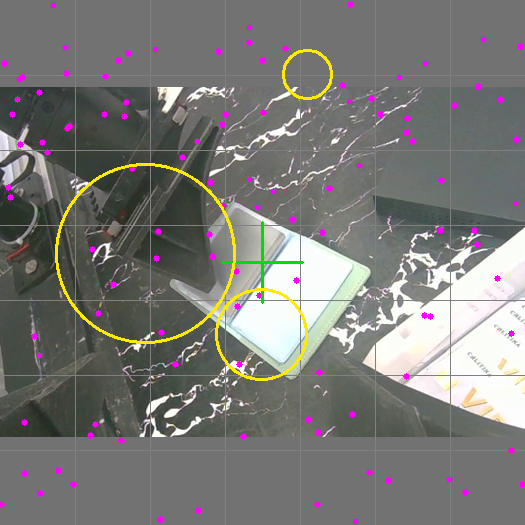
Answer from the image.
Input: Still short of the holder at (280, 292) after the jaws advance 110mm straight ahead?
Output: Yes
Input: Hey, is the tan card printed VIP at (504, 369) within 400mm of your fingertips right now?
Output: Yes
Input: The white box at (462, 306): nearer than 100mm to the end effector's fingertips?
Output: No
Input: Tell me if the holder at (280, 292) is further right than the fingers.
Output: Yes
